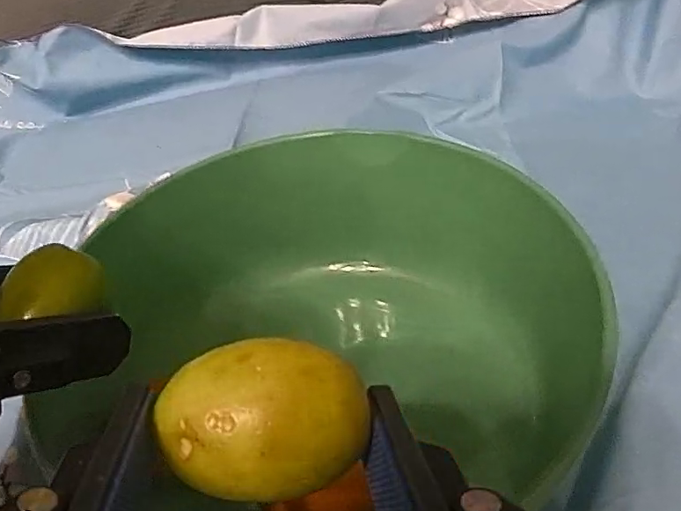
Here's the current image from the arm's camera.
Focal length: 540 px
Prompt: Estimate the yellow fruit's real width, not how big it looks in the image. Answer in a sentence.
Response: I'd say 4.4 centimetres.

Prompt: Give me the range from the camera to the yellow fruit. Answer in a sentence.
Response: The yellow fruit sits about 9.7 centimetres away.

